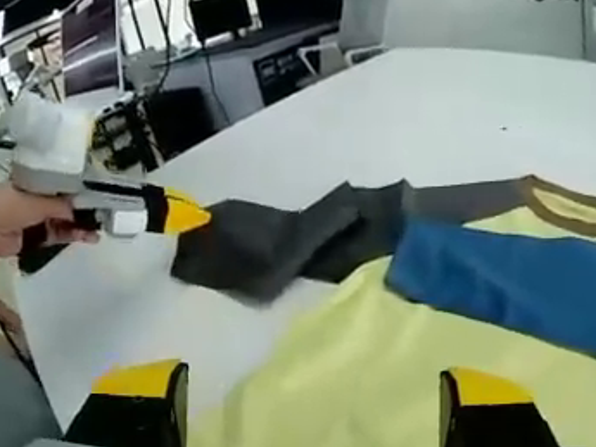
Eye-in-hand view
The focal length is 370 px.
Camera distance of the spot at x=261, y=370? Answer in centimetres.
That's 23.1 centimetres.
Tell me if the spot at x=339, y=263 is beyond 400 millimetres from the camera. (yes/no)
no
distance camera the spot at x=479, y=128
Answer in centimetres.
Roughly 46.1 centimetres from the viewpoint.
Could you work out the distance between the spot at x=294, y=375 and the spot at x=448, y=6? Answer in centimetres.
It comes to 275.9 centimetres.
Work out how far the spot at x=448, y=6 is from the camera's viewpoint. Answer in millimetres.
It's roughly 2137 millimetres from the lens.
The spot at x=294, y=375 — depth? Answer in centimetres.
Around 22.3 centimetres.
